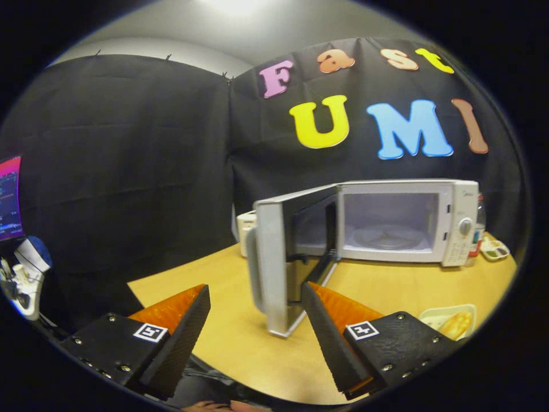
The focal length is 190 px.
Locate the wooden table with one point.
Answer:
(240, 343)
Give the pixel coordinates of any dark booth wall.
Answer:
(126, 171)
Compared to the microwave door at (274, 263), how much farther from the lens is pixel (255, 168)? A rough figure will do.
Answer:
Seen from the camera, pixel (255, 168) lies further off than the microwave door at (274, 263) by about 838 mm.
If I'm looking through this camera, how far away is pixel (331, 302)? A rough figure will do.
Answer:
Pixel (331, 302) appears at a camera distance of 108 mm.
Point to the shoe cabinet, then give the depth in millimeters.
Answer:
I'd need a view that shows the shoe cabinet, and this one doesn't.
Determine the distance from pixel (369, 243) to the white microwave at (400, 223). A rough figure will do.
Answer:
Going straight from pixel (369, 243) to the white microwave at (400, 223) covers 215 mm.
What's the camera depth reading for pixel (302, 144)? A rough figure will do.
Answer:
The depth of pixel (302, 144) is 866 mm.
